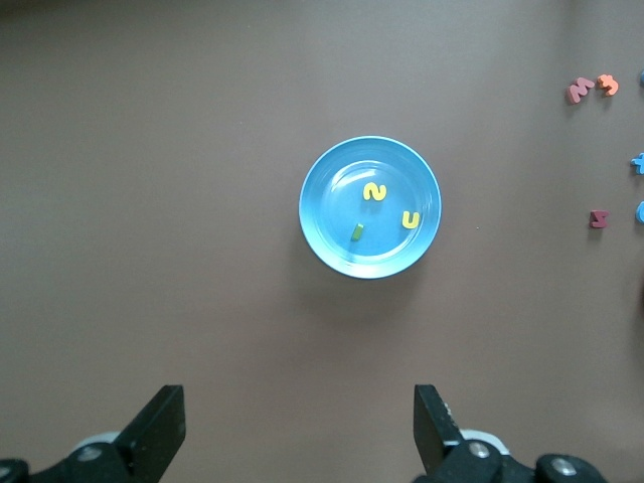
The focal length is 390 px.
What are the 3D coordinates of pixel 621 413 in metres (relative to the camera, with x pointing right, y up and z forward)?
(0.461, -0.260, 0.602)

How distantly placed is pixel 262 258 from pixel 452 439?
479mm

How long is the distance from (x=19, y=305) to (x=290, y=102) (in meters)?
0.502

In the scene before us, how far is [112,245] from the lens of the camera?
1.866ft

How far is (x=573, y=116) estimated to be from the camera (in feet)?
1.819

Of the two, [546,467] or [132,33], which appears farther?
[132,33]

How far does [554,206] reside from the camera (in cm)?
56.8

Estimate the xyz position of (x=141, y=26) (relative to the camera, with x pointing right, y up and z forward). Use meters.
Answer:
(-0.256, 0.305, 0.537)

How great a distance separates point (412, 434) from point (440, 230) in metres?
0.318

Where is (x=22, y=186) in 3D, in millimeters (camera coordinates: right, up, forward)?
(-438, 86, 559)

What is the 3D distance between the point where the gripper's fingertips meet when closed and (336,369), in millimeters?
445

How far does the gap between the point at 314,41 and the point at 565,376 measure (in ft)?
2.042

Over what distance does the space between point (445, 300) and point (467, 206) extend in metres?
0.142

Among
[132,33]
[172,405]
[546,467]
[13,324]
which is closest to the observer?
[546,467]

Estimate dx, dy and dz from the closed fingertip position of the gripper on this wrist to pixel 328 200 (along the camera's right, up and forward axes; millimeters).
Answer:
(15, 127, 392)

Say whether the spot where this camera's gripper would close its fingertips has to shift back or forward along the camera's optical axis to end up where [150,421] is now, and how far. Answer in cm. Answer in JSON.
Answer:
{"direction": "back", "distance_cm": 4.2}

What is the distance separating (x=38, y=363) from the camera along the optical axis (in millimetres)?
587

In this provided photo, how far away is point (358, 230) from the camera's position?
0.557m

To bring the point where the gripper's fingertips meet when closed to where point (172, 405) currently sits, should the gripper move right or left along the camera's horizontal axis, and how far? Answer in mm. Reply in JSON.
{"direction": "left", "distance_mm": 44}

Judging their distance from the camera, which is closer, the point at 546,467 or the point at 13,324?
the point at 546,467

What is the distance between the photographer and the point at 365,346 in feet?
1.926

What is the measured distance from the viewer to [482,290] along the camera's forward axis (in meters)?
0.580

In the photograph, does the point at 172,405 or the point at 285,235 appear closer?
the point at 172,405

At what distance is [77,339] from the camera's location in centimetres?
58.3

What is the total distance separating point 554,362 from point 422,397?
0.569 meters

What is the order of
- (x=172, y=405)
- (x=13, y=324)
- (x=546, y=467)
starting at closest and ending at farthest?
(x=546, y=467)
(x=172, y=405)
(x=13, y=324)

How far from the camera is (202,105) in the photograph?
549 millimetres
